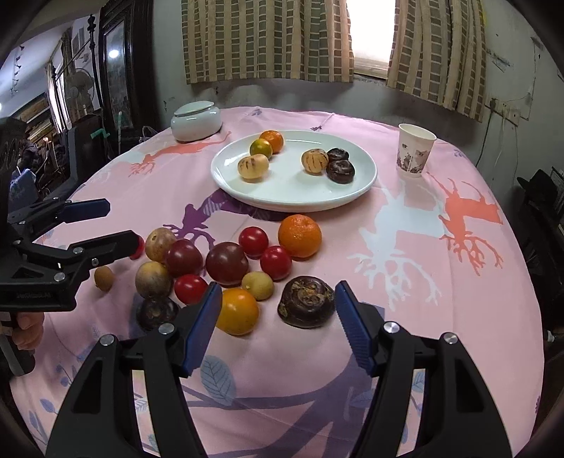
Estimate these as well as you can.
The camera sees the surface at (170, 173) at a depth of 36.2 centimetres.
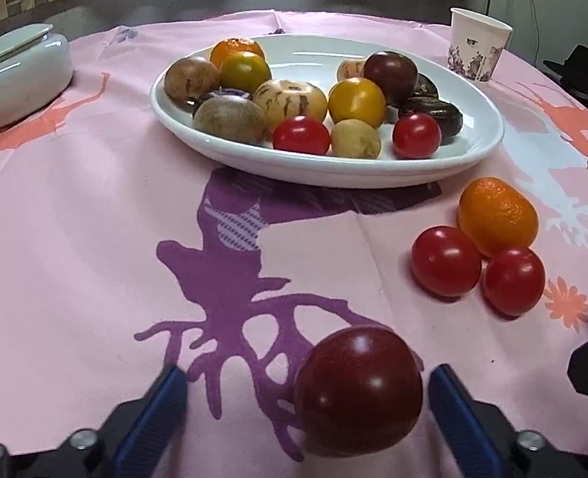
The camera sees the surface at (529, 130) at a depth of 27.6 centimetres.
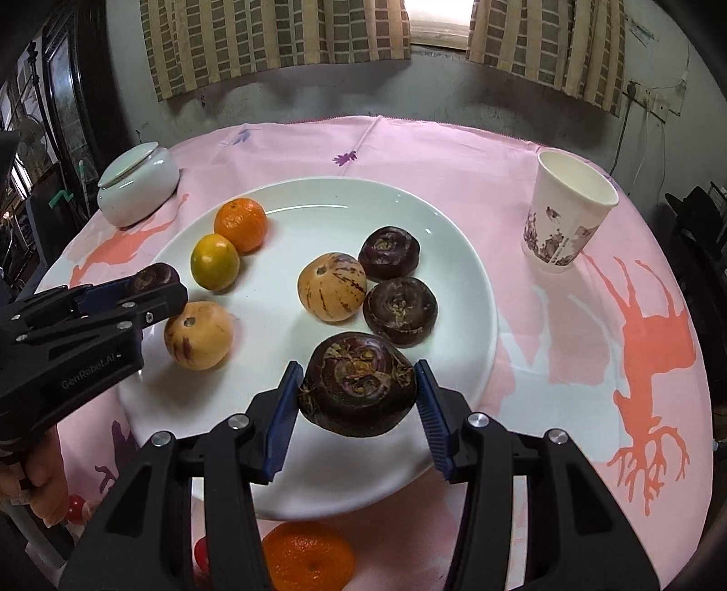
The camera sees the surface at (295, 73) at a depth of 65.2 centimetres.
